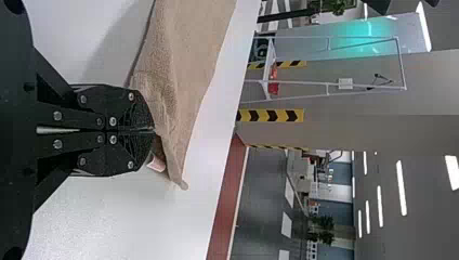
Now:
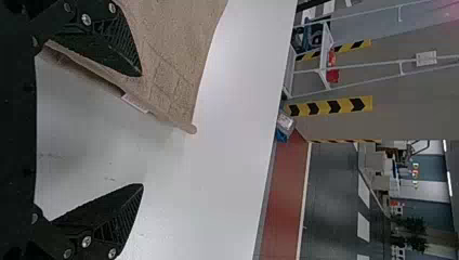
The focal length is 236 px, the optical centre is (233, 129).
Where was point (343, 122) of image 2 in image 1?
[279, 131]
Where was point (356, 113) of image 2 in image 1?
[290, 123]
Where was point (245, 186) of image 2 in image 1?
[209, 187]
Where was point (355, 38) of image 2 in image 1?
[293, 57]
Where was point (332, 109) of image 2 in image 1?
[270, 118]
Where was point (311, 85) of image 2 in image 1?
[254, 93]
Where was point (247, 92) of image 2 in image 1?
[216, 105]
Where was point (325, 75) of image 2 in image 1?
[267, 86]
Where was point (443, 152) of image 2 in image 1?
[351, 160]
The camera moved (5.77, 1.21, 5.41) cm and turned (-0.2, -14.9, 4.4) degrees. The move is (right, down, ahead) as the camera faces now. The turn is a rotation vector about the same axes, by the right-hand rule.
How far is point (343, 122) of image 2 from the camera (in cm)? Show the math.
Match in image 1: (279, 131)
Lens distortion: small
Without the rotation = (279, 131) rotated by (0.2, 14.9, -4.4) degrees = (348, 124)
Disparity in x = 348 - 343 = 5 px, too small to triangulate
Depth by eye ~ 226.2 cm
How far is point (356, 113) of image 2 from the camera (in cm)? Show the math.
Match in image 1: (290, 123)
Lens distortion: small
Without the rotation = (290, 123) rotated by (0.2, 14.9, -4.4) degrees = (360, 114)
Disparity in x = 360 - 356 = 4 px, too small to triangulate
Depth by eye ~ 205.0 cm
